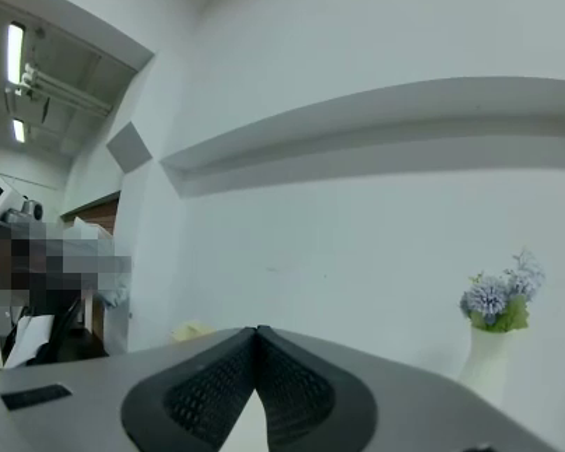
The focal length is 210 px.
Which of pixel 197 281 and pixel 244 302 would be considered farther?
pixel 197 281

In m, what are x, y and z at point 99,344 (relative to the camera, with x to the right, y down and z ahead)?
(-1.051, 0.710, 0.882)

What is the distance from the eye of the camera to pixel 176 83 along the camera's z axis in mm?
944

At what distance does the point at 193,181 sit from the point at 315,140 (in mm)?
634

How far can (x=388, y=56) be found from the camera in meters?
0.434

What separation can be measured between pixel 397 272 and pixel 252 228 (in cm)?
48.4

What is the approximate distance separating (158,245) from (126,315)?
355 millimetres

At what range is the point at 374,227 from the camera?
0.555 metres

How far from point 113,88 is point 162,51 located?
224.0 cm

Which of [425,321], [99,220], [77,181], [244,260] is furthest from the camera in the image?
[77,181]

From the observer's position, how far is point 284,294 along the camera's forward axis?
2.109 ft

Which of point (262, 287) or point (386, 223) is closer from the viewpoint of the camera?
point (386, 223)

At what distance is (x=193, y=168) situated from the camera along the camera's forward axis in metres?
1.002

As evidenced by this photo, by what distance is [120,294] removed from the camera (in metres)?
0.637

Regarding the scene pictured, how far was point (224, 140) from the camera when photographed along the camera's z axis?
0.729m

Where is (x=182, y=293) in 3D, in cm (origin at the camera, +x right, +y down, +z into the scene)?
(-45.1, 30.9, 87.5)

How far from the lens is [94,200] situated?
161.6cm

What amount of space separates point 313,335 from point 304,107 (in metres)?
0.643

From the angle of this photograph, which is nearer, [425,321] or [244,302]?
[425,321]

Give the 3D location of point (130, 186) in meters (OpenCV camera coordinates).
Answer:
(-0.806, -0.210, 0.953)

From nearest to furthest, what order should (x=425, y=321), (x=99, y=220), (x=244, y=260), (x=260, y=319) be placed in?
(x=425, y=321) < (x=260, y=319) < (x=244, y=260) < (x=99, y=220)

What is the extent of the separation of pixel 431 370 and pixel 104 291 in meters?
1.001

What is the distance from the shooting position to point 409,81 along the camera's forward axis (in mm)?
402
